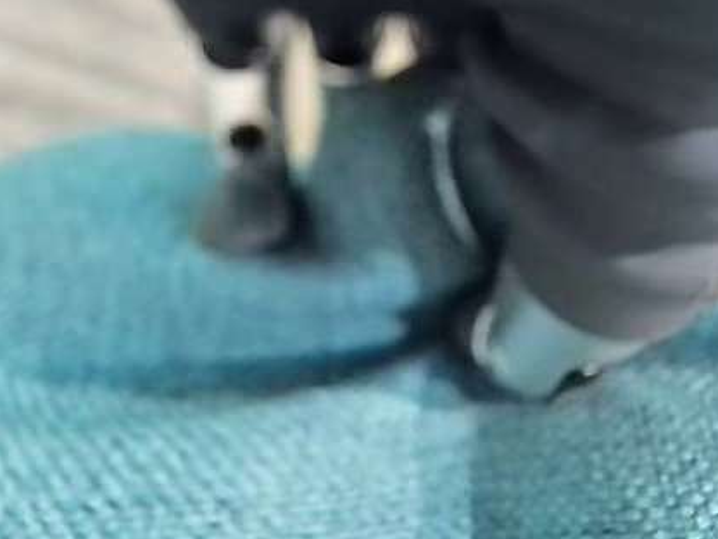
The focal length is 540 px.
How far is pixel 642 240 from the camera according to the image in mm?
68

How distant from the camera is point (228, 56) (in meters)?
0.116

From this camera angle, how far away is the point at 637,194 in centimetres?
6.3

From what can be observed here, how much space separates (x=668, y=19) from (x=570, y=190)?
2.6 cm

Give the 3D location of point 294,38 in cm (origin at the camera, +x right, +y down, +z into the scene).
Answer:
(-1.4, -5.2, 12.3)

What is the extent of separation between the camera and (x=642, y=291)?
0.072 meters

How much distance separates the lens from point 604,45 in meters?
0.056

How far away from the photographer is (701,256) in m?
0.067

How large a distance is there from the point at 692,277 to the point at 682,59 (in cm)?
3.1

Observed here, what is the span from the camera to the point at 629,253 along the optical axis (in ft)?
0.231

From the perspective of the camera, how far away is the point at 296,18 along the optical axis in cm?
10.1

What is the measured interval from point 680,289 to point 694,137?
24 millimetres

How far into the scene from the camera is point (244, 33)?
108mm

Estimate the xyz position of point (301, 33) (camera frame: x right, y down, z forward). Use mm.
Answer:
(-12, -51, 118)

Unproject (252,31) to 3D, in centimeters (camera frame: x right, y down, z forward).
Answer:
(-2.0, -4.6, 10.7)

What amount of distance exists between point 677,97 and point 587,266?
0.089 ft
